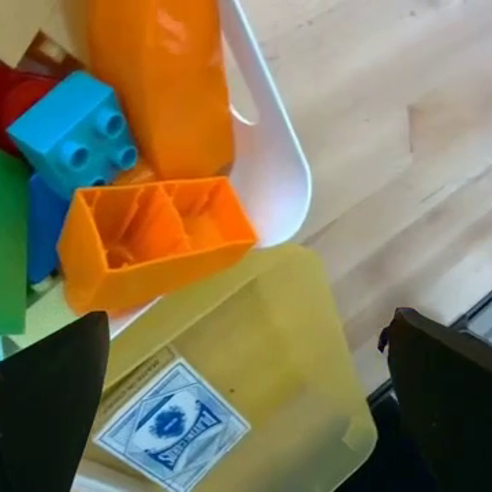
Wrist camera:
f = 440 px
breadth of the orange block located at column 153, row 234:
40 mm
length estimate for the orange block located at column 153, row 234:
74 mm
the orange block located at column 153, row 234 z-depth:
167 mm
